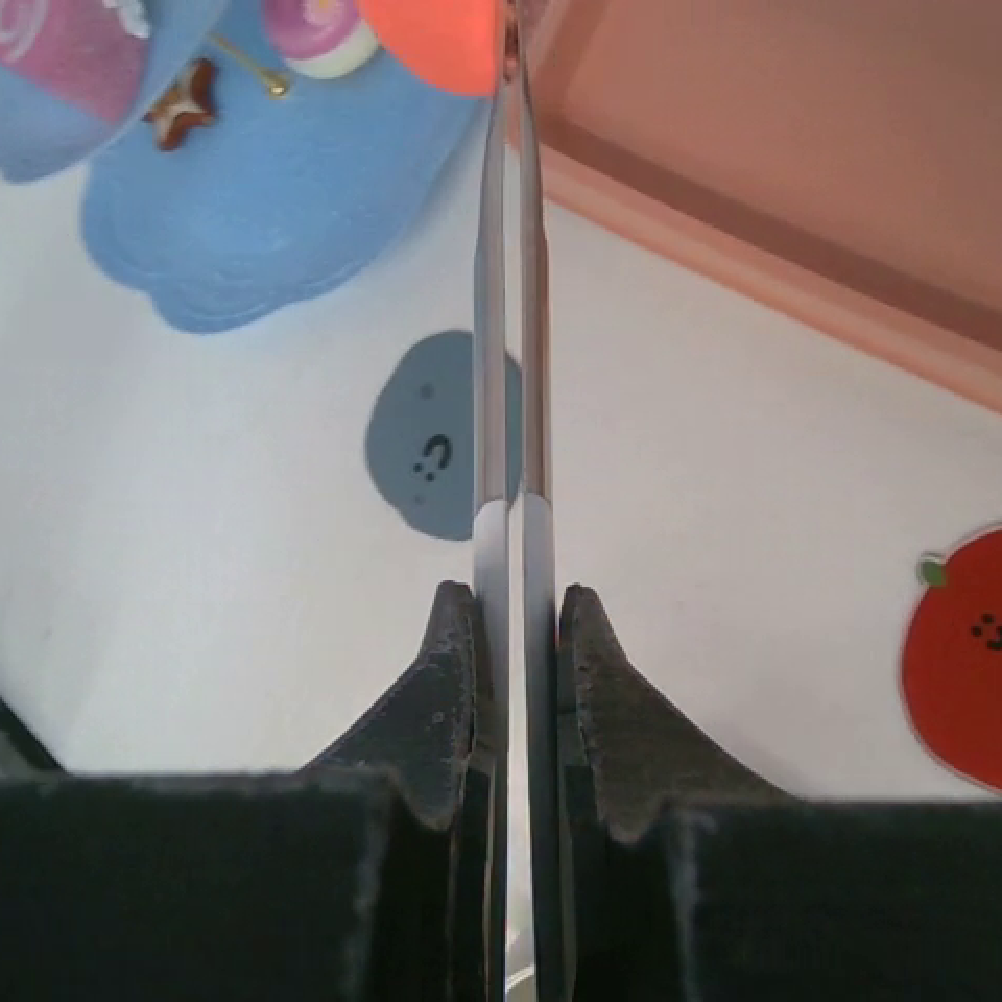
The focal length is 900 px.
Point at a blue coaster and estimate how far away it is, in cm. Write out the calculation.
Position in the image: (232, 224)
Opposite edges: (157, 307), (349, 75)
Apparent span = √((349 − 157)² + (307 − 75)²) = 301 px
True span ≈ 14.8 cm
Depth = focal length × true span / apparent span = 900 × 14.8 / 301 = 44.3 cm
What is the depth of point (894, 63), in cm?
30.7
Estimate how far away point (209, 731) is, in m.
0.437
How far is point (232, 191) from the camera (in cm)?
45.5
